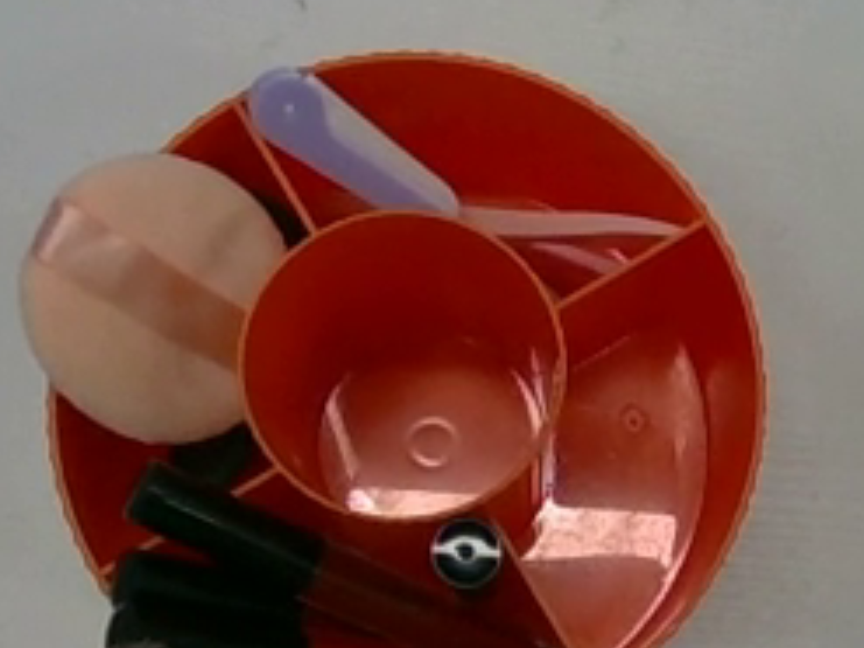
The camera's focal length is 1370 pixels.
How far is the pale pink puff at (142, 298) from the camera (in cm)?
27.8
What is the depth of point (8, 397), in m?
0.365
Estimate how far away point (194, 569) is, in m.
0.267
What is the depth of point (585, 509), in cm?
34.6
